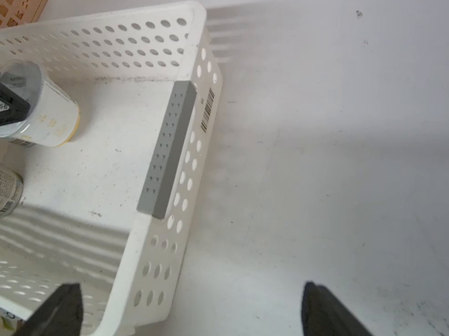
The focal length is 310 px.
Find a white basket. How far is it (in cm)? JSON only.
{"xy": [78, 234], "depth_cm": 28.1}
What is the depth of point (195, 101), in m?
0.221
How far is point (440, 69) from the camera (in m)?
0.215
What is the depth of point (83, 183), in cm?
30.3
